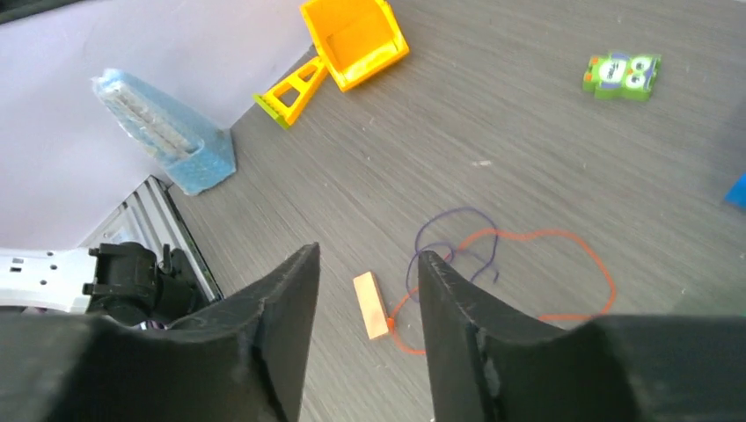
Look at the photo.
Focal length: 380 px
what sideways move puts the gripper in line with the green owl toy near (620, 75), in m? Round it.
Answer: right 0.28 m
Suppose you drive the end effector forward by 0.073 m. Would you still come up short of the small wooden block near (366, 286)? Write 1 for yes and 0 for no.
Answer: 1
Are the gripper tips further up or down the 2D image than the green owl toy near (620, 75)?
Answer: down
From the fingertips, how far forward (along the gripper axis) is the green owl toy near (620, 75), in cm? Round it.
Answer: about 31 cm
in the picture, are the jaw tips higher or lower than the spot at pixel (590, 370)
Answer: higher
